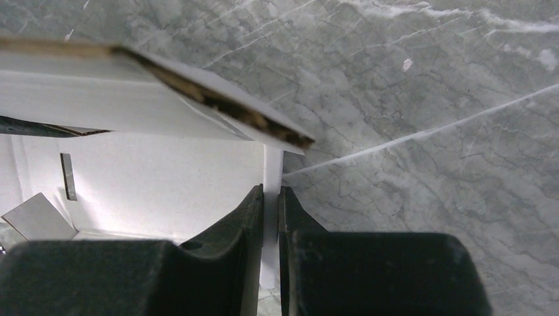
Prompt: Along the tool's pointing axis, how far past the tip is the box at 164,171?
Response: Ignoring sideways offset, the box at 164,171 is ahead of the fingertips along the tool axis by 0.021 m.

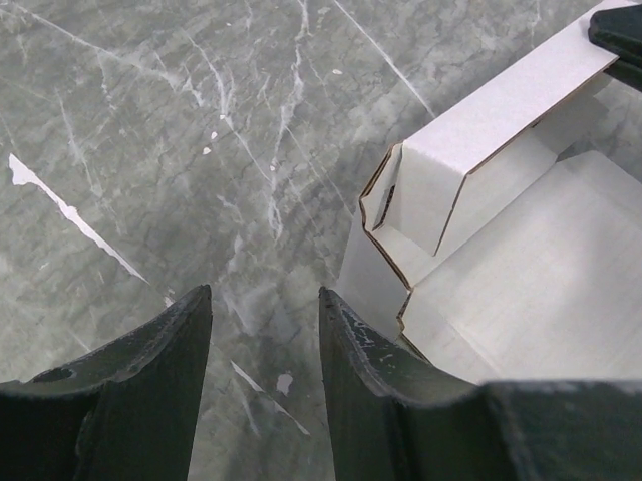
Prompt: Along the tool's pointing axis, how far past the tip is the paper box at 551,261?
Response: Ignoring sideways offset, the paper box at 551,261 is ahead of the fingertips along the tool axis by 0.045 m.

